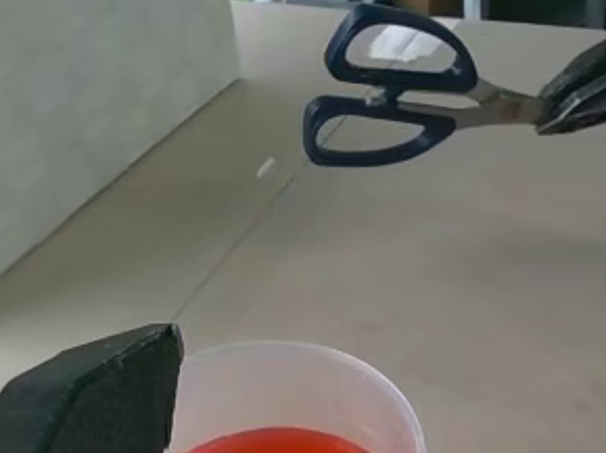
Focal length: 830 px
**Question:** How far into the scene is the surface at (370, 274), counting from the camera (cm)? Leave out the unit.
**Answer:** 41.5

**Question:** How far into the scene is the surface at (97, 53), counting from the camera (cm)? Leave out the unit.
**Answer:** 47.6

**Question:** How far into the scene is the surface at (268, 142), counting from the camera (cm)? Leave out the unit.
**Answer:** 53.8

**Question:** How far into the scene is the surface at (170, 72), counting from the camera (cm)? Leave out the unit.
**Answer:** 53.7

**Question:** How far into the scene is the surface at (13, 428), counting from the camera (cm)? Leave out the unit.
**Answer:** 7.1

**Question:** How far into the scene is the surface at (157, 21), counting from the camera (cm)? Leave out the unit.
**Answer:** 51.6

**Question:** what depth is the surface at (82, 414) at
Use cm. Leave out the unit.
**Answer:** 7.4

